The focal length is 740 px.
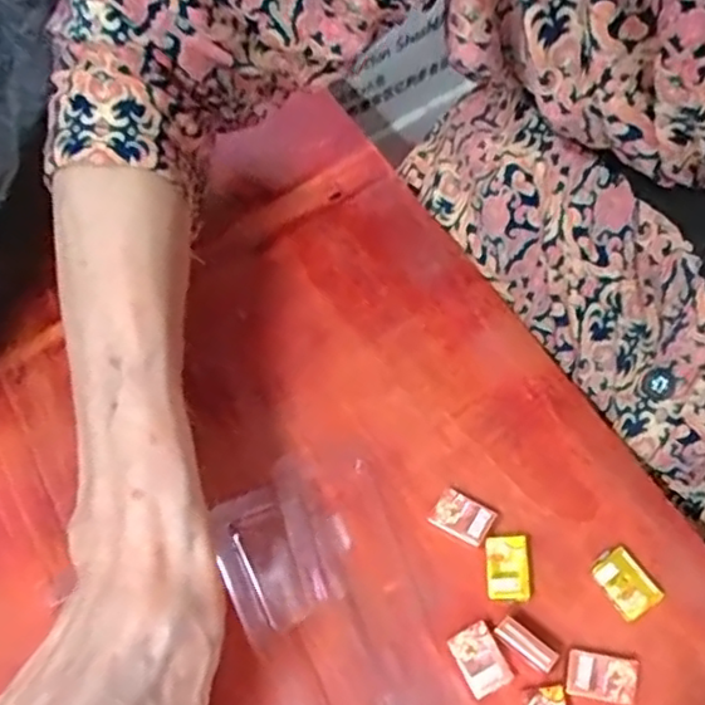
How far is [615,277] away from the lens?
1.070ft

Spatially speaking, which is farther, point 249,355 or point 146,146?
point 249,355

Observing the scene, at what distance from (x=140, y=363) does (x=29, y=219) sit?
140 millimetres

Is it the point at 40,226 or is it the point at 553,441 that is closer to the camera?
the point at 553,441

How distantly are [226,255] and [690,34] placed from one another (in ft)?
0.781

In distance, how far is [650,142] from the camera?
273 millimetres

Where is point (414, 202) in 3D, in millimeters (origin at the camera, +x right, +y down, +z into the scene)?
(33, -75, 386)

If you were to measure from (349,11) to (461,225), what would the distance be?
0.422ft

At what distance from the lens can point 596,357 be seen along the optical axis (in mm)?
338

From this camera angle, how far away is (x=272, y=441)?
13.02 inches

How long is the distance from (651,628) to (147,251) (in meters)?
0.239

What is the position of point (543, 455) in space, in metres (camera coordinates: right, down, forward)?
(0.083, 0.045, 0.312)

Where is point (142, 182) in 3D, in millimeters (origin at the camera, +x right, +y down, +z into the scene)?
(-75, -61, 293)

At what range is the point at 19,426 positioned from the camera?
14.39 inches

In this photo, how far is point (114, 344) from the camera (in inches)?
10.80

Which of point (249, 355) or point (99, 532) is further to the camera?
point (249, 355)

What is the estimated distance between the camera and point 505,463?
313 millimetres

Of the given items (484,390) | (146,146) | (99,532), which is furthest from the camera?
(484,390)

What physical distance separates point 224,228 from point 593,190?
18.5 centimetres

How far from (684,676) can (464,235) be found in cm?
23.2

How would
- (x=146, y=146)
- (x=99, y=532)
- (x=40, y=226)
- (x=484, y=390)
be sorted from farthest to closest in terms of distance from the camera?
(x=40, y=226), (x=484, y=390), (x=146, y=146), (x=99, y=532)

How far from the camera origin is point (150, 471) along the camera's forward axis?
25.3 cm

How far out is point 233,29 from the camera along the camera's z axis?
0.308 metres
